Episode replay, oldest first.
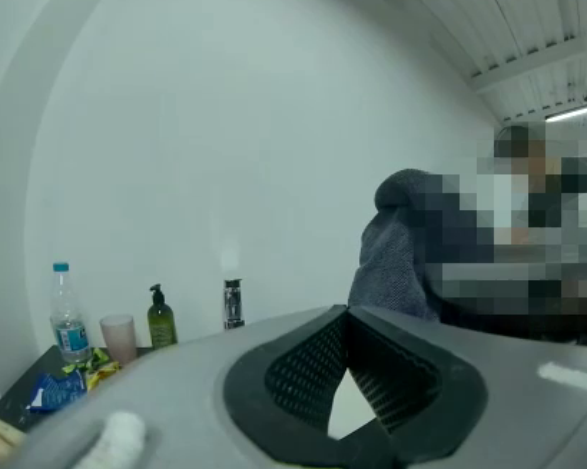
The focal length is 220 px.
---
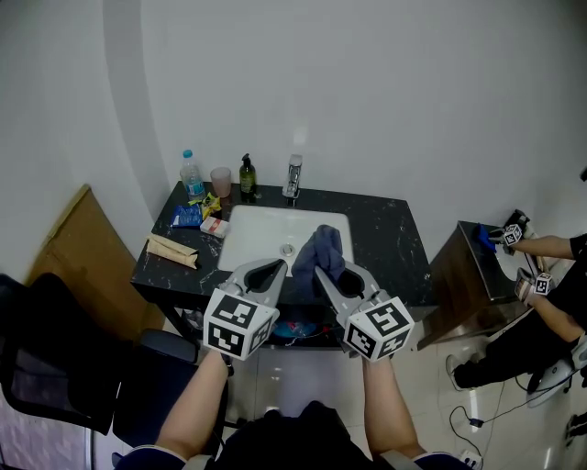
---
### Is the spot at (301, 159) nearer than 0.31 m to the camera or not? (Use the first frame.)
no

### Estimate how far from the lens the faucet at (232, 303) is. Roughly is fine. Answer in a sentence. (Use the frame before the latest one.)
It's 0.52 m away.

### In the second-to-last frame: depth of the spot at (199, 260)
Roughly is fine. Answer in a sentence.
The spot at (199, 260) sits about 0.57 m away.

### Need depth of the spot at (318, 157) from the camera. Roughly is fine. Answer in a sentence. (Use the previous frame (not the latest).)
The camera is 0.72 m from the spot at (318, 157).

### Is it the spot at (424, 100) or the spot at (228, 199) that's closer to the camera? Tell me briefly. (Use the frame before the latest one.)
The spot at (228, 199), I think.

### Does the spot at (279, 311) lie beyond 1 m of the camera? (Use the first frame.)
no

